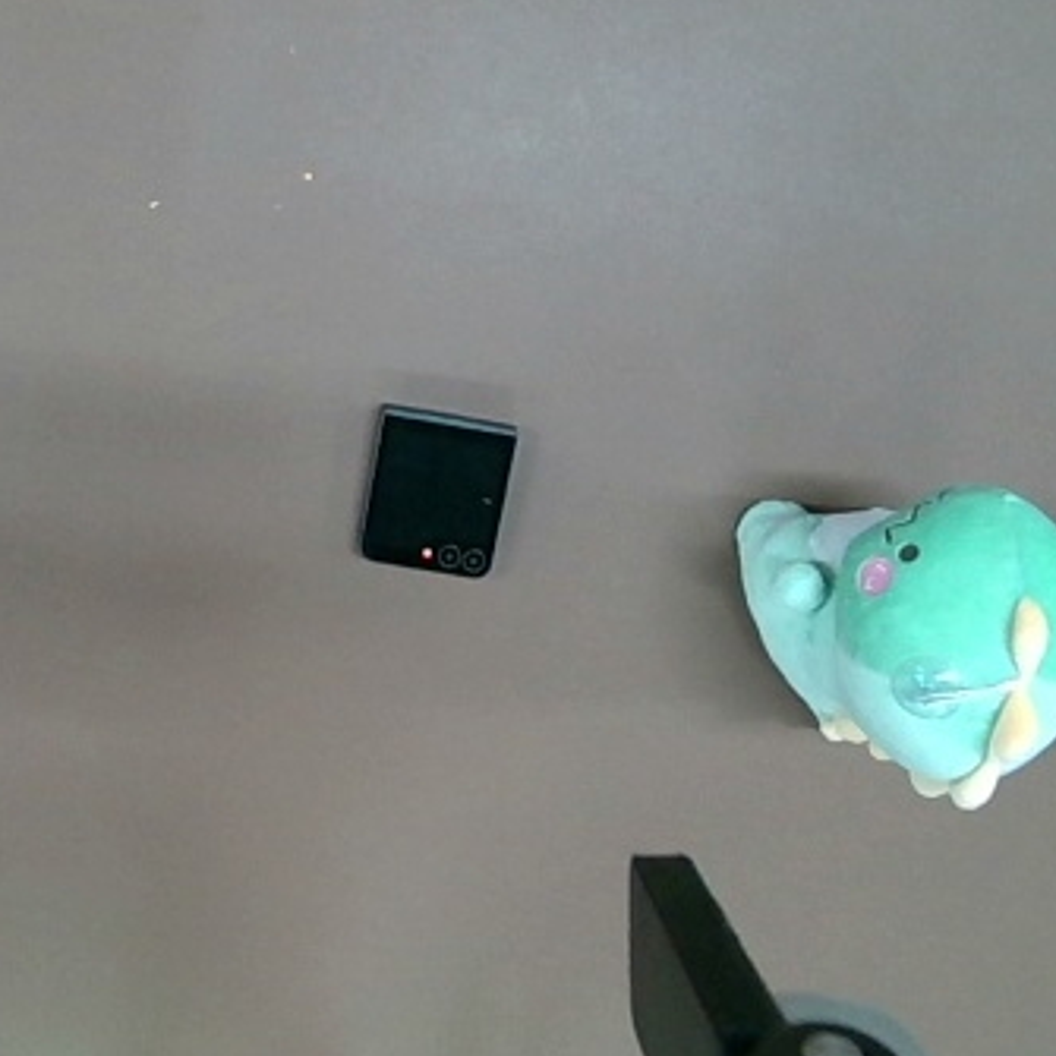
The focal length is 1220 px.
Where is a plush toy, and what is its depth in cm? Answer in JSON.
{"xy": [934, 628], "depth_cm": 48.9}
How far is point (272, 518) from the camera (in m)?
0.660
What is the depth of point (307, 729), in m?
0.680
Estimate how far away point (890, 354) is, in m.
0.639
